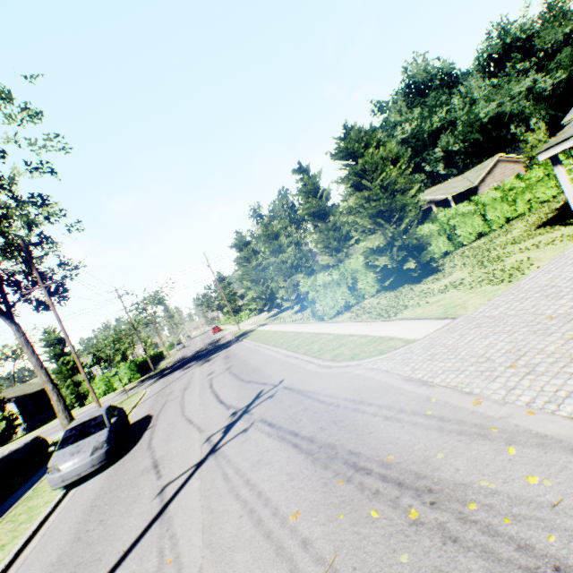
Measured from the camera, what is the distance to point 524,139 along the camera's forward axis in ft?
94.9

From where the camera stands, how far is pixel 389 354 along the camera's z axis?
792cm

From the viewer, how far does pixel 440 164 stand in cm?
5841

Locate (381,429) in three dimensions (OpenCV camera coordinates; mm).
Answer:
(1668, 2498, 5012)

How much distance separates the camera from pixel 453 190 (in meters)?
34.9

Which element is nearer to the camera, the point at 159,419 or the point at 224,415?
the point at 224,415

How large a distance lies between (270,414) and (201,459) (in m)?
1.96

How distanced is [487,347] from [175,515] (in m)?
6.92

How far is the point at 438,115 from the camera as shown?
56.4m

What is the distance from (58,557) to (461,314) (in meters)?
11.0

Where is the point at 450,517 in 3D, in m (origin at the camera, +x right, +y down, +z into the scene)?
(1.76, 2.46, 3.06)

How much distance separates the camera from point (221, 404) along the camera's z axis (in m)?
10.8

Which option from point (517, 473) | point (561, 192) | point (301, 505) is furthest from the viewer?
point (561, 192)

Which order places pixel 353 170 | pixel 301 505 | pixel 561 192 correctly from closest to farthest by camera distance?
pixel 301 505 → pixel 353 170 → pixel 561 192

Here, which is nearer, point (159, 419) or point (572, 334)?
point (572, 334)

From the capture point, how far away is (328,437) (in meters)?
5.51

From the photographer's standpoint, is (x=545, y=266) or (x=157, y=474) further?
(x=545, y=266)

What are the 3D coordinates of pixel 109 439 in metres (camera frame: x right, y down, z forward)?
(-6.16, 5.32, 9.98)

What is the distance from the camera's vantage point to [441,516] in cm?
311

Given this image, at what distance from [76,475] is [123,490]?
2969mm

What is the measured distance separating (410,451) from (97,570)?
5.58 m

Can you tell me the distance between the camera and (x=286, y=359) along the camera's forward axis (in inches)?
507

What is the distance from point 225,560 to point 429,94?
263 feet
